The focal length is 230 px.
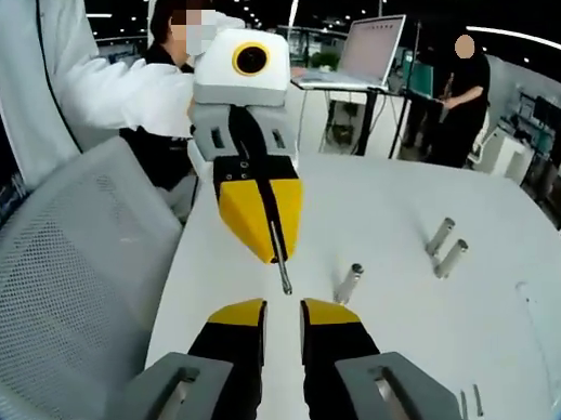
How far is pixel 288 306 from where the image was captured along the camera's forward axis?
23.8cm

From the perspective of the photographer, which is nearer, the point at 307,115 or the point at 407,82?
the point at 307,115

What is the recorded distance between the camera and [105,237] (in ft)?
0.677

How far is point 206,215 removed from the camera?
34.5 cm

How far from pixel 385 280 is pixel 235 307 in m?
0.236

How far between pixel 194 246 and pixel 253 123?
0.197 m

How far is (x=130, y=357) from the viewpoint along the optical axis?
182 millimetres

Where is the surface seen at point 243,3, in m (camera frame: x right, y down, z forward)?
(-0.656, -3.829, 2.940)

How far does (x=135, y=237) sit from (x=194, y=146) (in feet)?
0.604

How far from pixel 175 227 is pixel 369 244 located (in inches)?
11.24

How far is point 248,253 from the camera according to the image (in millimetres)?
295

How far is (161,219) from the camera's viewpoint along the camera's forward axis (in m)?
0.291

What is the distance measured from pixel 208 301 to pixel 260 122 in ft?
0.636

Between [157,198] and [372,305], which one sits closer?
[372,305]

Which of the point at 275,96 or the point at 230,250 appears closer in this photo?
the point at 275,96

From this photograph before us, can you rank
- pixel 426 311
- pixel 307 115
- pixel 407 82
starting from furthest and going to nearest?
pixel 407 82 > pixel 307 115 > pixel 426 311

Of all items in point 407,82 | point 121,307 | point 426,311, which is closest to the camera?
point 121,307

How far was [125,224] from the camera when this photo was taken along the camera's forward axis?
0.774 ft

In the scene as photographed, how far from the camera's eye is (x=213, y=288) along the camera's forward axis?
0.815 ft

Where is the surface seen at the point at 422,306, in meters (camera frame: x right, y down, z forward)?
(0.182, 0.126, 0.234)

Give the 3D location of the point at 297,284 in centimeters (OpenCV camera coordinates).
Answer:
(2.0, 8.8, 26.2)

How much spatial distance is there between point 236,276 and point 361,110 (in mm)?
2448

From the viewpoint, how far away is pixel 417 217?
1.237 ft
